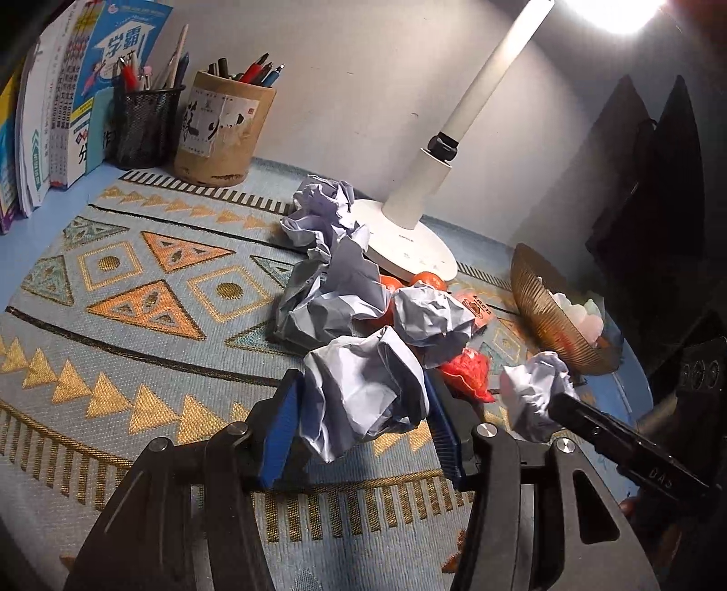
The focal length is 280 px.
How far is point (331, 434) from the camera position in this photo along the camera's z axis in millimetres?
96

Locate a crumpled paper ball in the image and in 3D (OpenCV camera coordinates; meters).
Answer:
(364, 391), at (0.001, 0.033, 0.101)

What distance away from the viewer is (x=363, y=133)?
0.328m

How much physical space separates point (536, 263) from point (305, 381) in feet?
1.671

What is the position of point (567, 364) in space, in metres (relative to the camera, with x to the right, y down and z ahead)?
(0.288, 0.085, 0.304)

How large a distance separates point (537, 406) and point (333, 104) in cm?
38.2

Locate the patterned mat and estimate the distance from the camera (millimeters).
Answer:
(136, 291), 141 millimeters

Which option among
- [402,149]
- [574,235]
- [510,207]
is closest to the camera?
[402,149]

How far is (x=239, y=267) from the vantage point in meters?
0.201

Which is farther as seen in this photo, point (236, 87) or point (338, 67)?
point (338, 67)

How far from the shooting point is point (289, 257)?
0.776 ft

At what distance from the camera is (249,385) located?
0.143m

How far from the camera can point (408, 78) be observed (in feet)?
0.901

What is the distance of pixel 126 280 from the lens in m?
0.140

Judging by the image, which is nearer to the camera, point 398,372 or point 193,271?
point 398,372

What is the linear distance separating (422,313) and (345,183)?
17.9 cm

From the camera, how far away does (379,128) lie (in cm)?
32.5

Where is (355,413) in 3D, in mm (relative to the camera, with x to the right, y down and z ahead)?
(-2, 40, 95)

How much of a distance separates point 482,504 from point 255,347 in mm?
148
